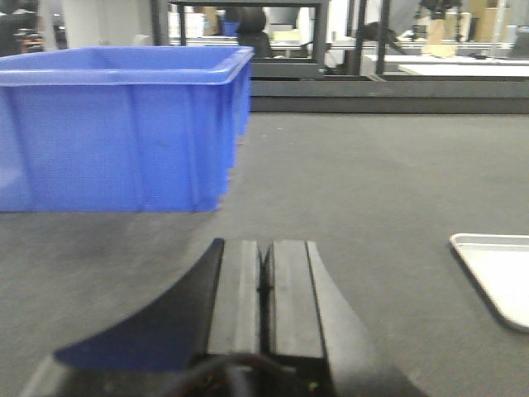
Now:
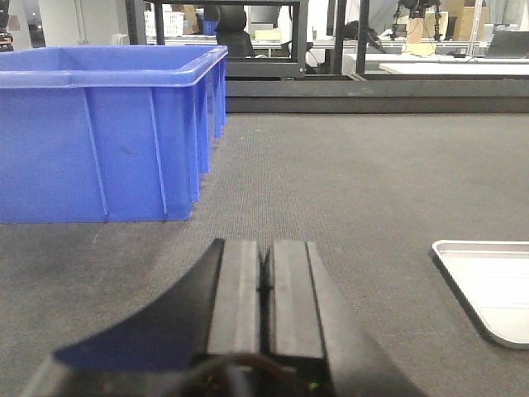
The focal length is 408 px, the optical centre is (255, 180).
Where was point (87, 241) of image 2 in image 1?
[124, 229]
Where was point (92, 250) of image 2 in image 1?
[129, 236]
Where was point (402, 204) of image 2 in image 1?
[422, 200]
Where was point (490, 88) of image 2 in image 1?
[511, 89]
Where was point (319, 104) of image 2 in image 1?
[339, 104]
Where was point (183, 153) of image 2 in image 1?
[214, 147]
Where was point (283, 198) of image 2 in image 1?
[305, 192]
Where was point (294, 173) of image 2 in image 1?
[316, 169]
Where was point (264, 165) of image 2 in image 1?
[286, 162]
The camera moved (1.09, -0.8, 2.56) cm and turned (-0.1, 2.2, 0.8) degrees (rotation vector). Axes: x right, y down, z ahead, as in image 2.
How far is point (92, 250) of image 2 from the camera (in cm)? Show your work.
Same point in image 1: (129, 236)
Lens distortion: small
Corrected for the turn = (129, 236) rotated by (0.1, -2.2, -0.8) degrees = (112, 238)
Parallax in x = 112 - 92 = 20 px
Pixels from centre = 112 - 255 = -143 px
Depth = (focal length × move right - pixels from centre × move ahead) / parallax = (408 × 1.09 - (-143) × 2.56) / 20 = (444.72 - (-366.08)) / 20 = 810.8 / 20 = 40.5 cm
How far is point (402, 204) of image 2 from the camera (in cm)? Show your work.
Same point in image 1: (422, 200)
Lens distortion: small
Corrected for the turn = (422, 200) rotated by (0.1, -2.2, -0.8) degrees = (404, 197)
Parallax in y = 197 - 204 = -7 px, too small to triangulate
Depth ≈ 52.2 cm
